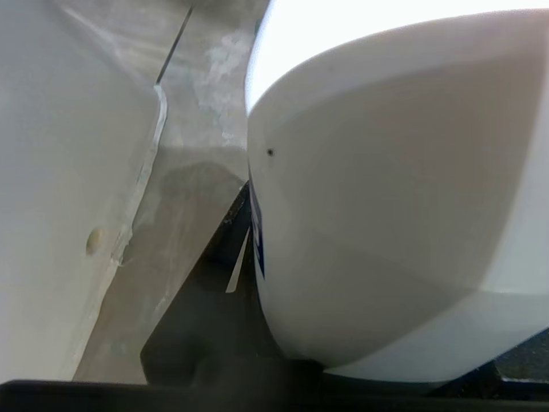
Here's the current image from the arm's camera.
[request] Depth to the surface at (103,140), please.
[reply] 24.4 cm.
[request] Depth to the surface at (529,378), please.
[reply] 6.5 cm.
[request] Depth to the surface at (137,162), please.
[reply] 28.2 cm.
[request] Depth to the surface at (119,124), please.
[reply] 25.9 cm.
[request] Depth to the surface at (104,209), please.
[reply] 25.4 cm.
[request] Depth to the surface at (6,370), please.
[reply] 20.0 cm.
